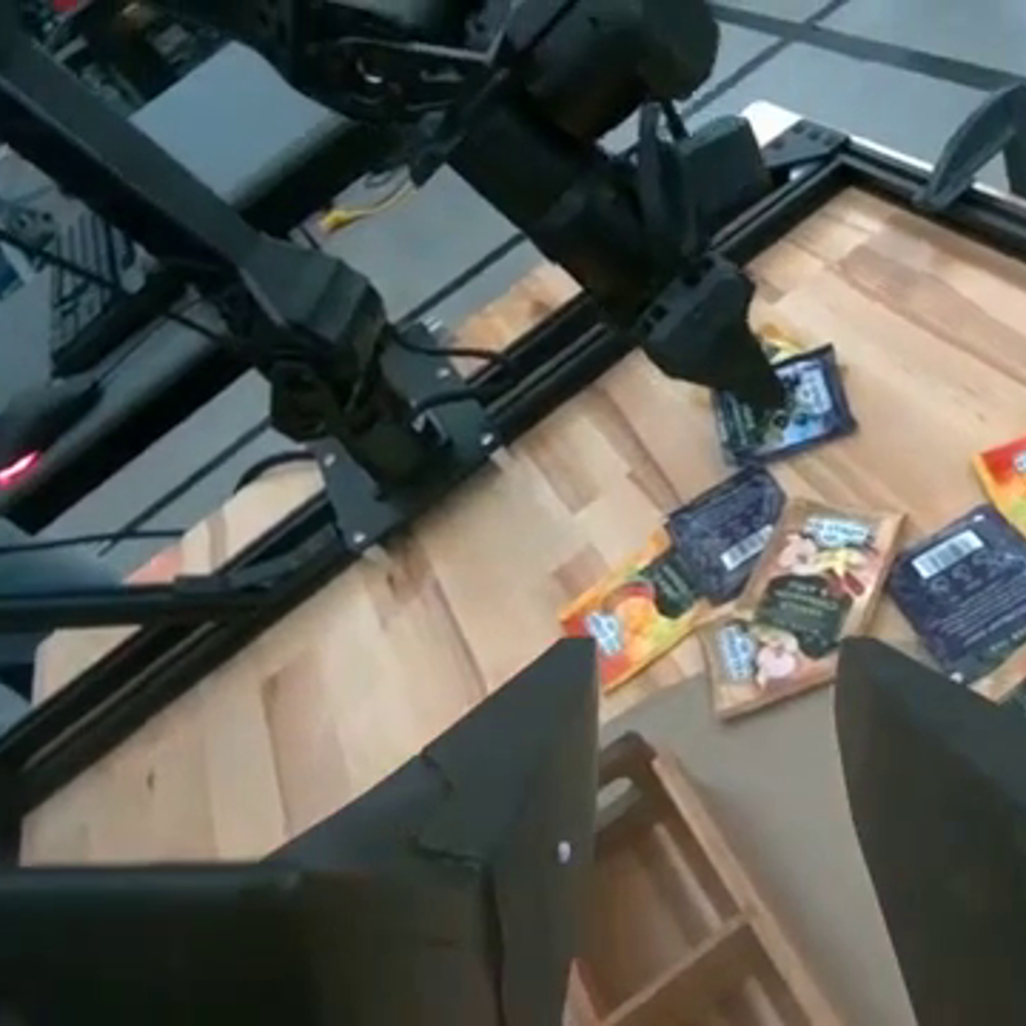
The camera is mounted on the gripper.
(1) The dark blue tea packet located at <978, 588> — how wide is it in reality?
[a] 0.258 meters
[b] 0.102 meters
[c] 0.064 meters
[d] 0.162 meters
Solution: c
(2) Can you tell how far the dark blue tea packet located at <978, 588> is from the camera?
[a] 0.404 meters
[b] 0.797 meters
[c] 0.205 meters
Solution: a
